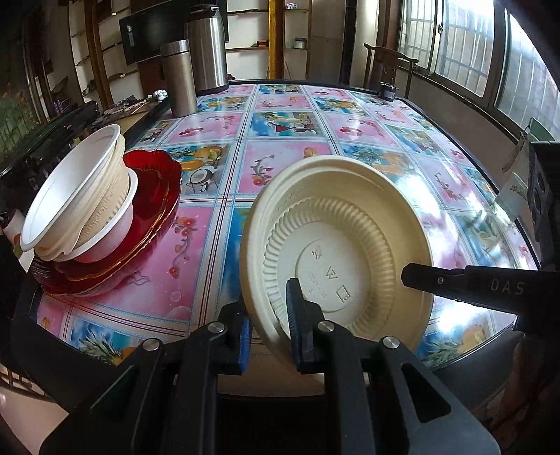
> closer to camera: the surface at 120,142 or the surface at 180,116?
In the depth comparison of the surface at 120,142 and the surface at 180,116, the closer one is the surface at 120,142.
> closer to camera: the surface at 129,255 or the surface at 187,86?
In the depth comparison of the surface at 129,255 and the surface at 187,86, the closer one is the surface at 129,255.
> closer to camera: the surface at 170,214 or the surface at 222,241?
In the depth comparison of the surface at 170,214 and the surface at 222,241, the closer one is the surface at 170,214.
> What's the distance to the surface at 132,156 from the camera position?
From where the picture was taken, the surface at 132,156 is about 23.0 centimeters away.
> Could you work out the distance between the surface at 180,116 and the surface at 132,156?
A straight line from the surface at 180,116 to the surface at 132,156 would be 25.0 centimeters long.
